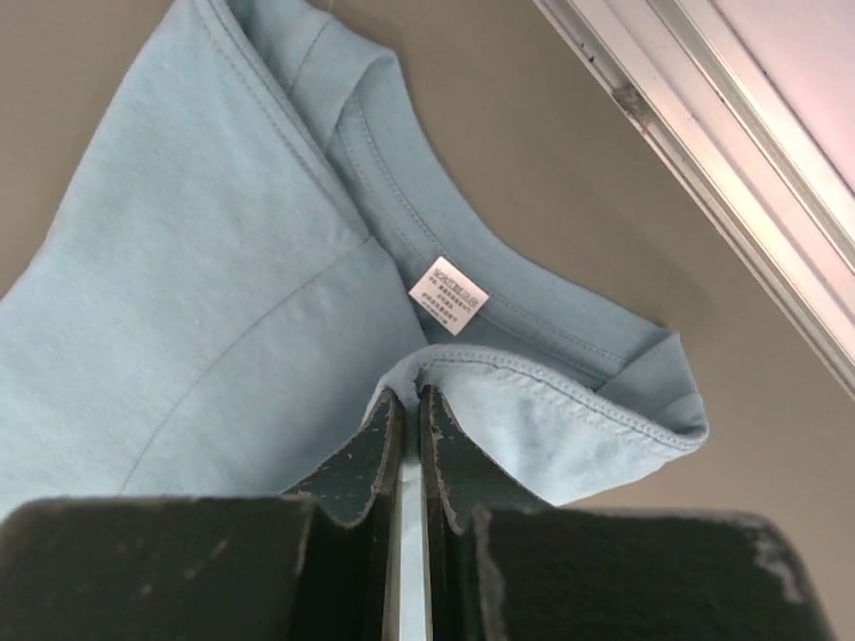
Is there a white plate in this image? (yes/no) No
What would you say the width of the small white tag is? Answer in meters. 0.025 metres
